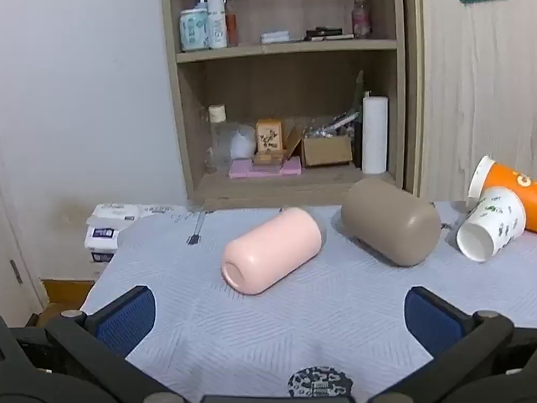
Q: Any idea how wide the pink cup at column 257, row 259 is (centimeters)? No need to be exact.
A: 6cm
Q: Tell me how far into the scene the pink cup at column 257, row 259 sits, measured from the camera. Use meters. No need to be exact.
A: 0.38m
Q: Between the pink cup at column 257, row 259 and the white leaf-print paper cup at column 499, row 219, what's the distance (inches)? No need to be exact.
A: 11in
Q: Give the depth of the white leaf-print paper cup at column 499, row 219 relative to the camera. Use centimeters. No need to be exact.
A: 40cm
